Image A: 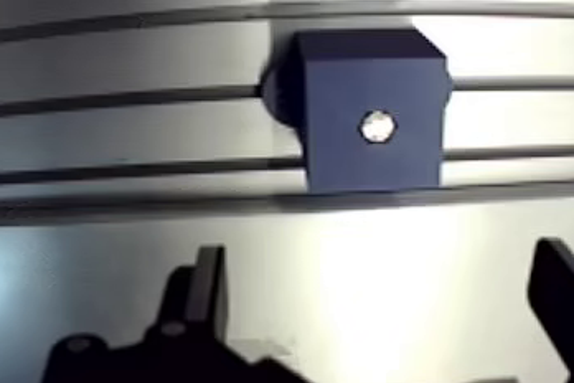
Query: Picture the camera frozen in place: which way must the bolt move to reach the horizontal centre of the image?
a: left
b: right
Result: a
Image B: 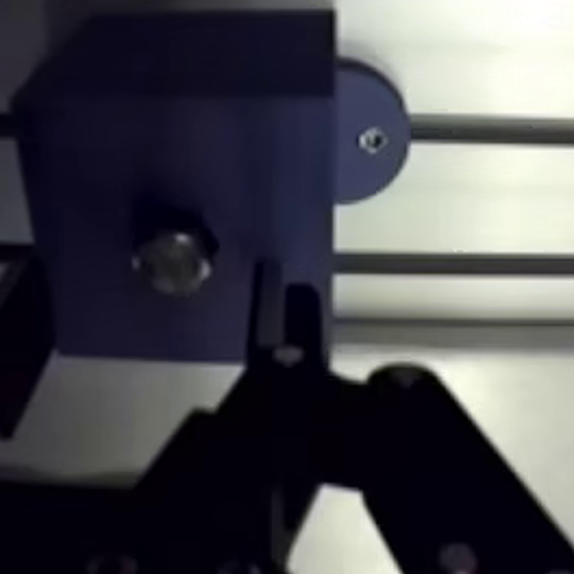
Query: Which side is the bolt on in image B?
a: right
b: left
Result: b
